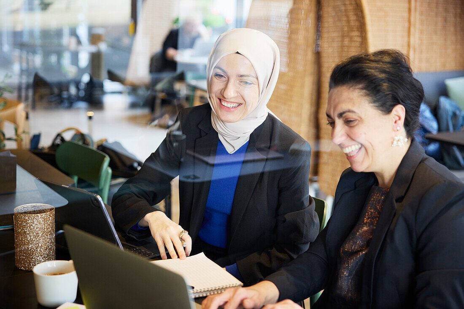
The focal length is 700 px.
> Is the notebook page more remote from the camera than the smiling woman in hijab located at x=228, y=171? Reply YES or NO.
NO.
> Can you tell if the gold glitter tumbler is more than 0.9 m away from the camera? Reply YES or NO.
YES.
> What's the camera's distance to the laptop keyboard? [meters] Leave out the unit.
1.61
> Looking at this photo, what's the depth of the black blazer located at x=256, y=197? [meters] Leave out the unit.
1.78
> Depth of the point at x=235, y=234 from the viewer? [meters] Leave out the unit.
1.80
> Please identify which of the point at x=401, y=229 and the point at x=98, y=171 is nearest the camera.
point at x=401, y=229
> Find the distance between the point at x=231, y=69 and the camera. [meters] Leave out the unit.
1.81
